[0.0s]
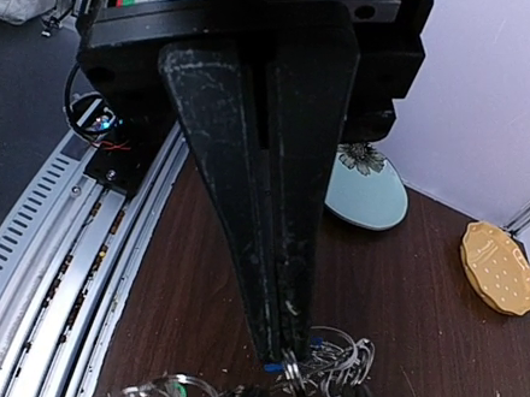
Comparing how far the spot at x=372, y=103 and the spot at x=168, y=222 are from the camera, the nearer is the spot at x=372, y=103.
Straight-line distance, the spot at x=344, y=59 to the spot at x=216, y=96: 1.2 inches.
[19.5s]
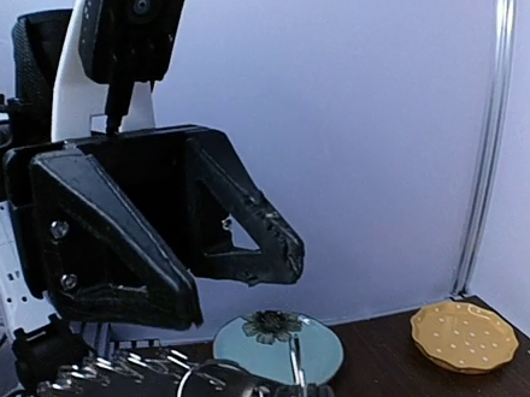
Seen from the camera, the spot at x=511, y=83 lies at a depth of 26.1 inches.
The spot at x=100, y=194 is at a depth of 4.7 inches.
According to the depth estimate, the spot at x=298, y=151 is 25.5 inches from the camera.
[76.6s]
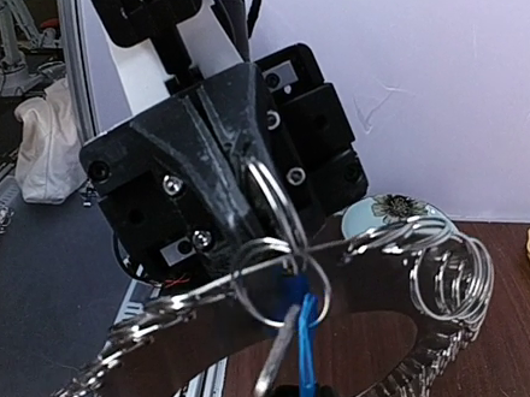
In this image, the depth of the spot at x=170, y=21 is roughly 5.1 inches.
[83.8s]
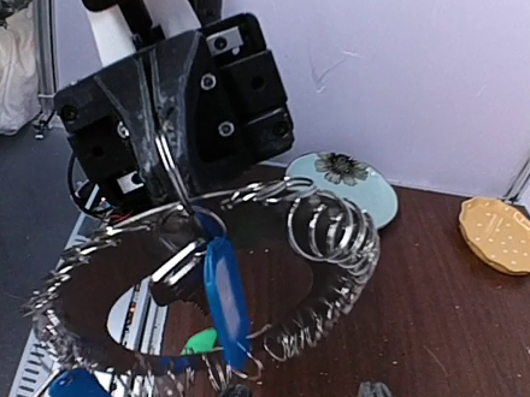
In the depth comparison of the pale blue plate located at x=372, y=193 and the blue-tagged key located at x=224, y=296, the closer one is the blue-tagged key.
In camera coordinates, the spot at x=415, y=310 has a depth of 21.0 inches.
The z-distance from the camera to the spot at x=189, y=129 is 4.7 inches.
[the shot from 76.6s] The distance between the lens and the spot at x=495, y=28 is 21.5 inches.
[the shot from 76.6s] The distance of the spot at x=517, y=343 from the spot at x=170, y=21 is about 22.0 inches.
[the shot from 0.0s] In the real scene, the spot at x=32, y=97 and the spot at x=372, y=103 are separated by 20.0 inches, point to point.
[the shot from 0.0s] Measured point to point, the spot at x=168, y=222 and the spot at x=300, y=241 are 15.6 inches apart.
